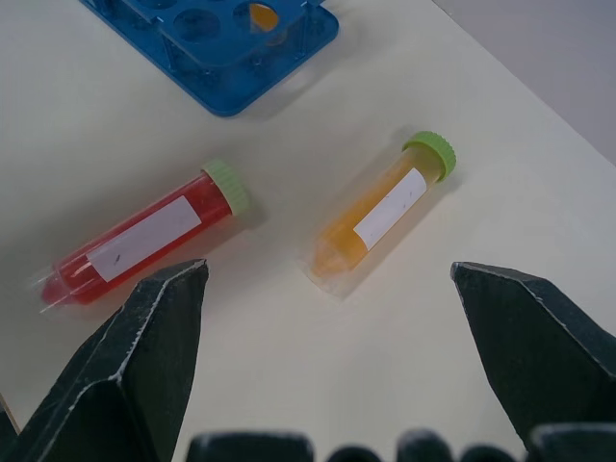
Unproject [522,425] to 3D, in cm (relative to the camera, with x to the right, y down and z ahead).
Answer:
(4.3, 3.8, 7.4)

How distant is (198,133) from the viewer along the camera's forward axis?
0.256 meters

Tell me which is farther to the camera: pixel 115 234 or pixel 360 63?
pixel 360 63

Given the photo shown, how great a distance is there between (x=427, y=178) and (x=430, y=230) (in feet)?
0.118

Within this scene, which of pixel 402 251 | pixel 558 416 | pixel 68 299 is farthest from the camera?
pixel 402 251

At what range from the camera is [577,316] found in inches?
2.61

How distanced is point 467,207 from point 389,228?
0.233 feet

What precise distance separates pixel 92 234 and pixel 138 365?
189mm

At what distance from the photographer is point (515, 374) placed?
7.6cm

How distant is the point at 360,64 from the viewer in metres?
0.306

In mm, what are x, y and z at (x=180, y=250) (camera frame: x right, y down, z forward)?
(-73, 11, 223)

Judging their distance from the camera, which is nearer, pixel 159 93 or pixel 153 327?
pixel 153 327

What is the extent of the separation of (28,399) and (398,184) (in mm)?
234

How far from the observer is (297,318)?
0.222m

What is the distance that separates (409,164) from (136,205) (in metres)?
0.173

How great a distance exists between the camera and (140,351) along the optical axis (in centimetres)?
6.1

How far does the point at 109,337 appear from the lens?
62 millimetres

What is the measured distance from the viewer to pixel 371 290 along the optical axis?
0.236m

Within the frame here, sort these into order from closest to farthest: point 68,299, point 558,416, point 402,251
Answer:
point 558,416 → point 68,299 → point 402,251

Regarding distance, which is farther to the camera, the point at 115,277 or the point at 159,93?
the point at 159,93

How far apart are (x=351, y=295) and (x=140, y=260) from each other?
122 millimetres

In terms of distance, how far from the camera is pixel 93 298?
0.646 ft

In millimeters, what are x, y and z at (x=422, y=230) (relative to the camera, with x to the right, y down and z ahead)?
(79, -1, 257)
